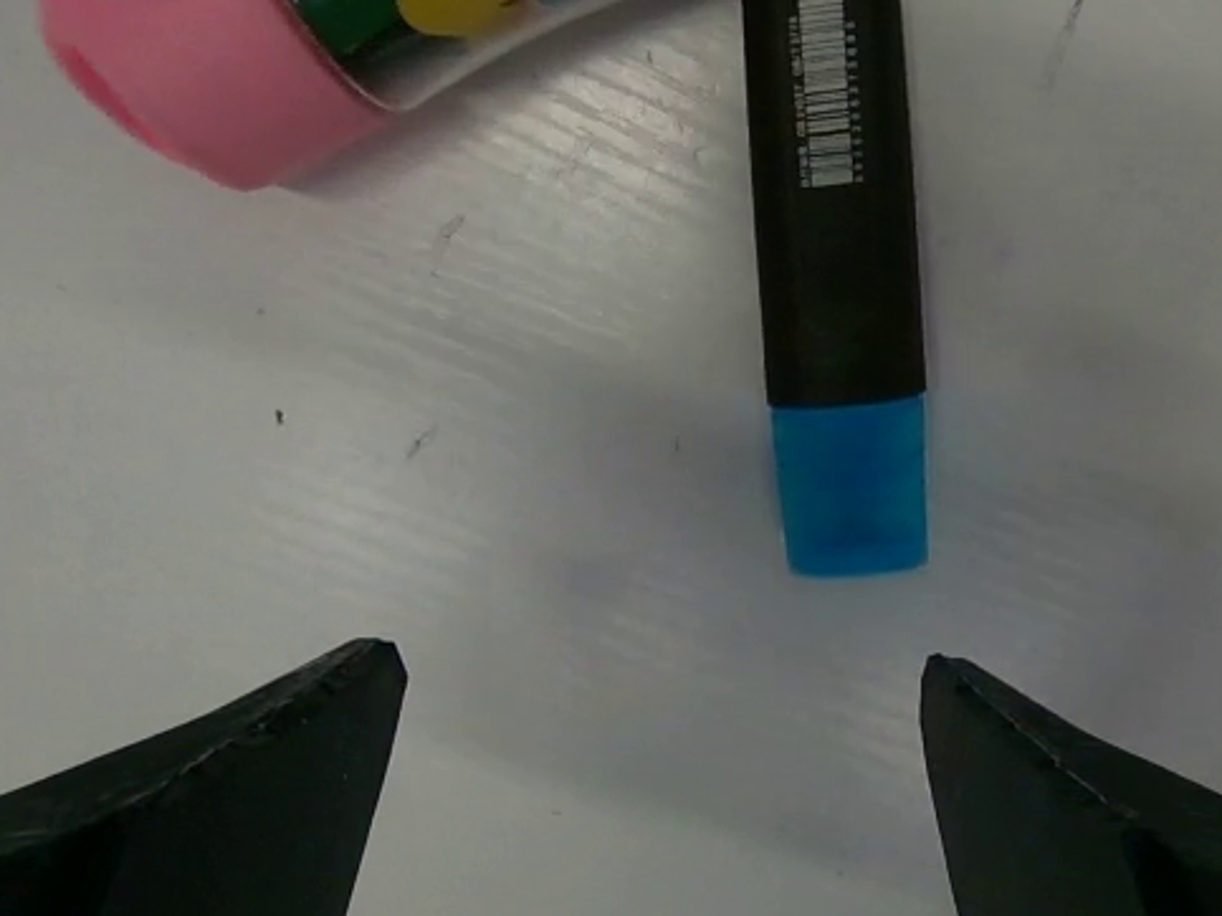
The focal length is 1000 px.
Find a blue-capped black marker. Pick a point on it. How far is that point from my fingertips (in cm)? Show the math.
Where the fingertips would meet: at (652, 672), depth ≈ 14.9 cm
Blue-capped black marker: at (826, 51), depth ≈ 15.5 cm
Ahead = object depth − fingertip depth = 15.5 − 14.9 = 0.6 cm
Right of the fingertips ≈ 2.7 cm
Down from the fingertips ≈ -9.6 cm
Distance = √(ahead² + right² + down²) = √(0.6² + 2.7² + (-9.6)²) = 10.0 cm
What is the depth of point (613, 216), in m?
0.178
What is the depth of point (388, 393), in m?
0.192
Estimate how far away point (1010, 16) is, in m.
0.162
